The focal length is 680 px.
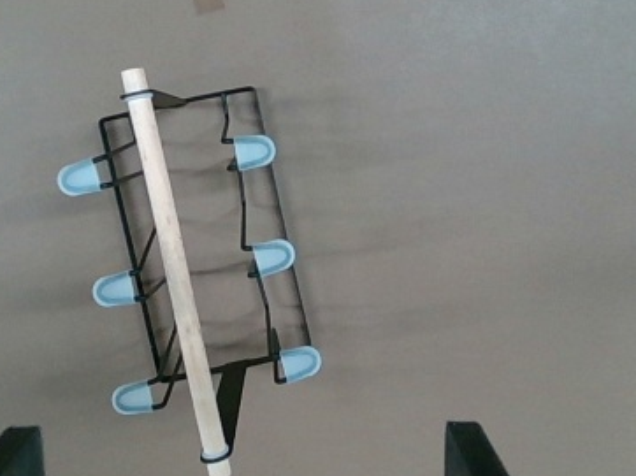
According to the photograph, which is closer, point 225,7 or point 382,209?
point 225,7

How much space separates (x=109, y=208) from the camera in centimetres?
56.2

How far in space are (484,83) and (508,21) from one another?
5.4 cm

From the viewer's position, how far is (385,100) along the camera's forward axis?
1.838 ft

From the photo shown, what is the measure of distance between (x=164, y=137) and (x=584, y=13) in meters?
0.363

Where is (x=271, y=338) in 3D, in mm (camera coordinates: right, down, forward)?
(-40, 84, 583)

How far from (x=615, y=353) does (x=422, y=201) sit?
216 mm

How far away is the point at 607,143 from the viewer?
57.6 centimetres

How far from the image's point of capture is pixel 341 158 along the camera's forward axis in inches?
22.29

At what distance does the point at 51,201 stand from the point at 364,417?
32.3cm

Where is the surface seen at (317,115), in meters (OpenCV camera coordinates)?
(-0.001, -0.102, 0.559)

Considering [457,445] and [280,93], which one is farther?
[280,93]

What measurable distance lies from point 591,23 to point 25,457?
553 millimetres

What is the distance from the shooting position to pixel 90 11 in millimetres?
534

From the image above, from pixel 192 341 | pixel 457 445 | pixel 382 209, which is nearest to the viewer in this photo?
pixel 457 445

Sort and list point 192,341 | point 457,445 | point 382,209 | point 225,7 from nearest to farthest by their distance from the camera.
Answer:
point 457,445 → point 192,341 → point 225,7 → point 382,209

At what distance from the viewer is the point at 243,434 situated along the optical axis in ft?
1.970

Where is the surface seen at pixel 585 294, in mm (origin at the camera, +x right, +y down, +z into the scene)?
(229, 47, 597)

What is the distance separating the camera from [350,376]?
23.50 inches

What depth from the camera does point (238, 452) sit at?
0.603 meters

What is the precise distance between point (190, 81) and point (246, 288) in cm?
17.9

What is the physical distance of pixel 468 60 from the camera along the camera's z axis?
1.832 ft

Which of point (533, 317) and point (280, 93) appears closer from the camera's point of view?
point (280, 93)
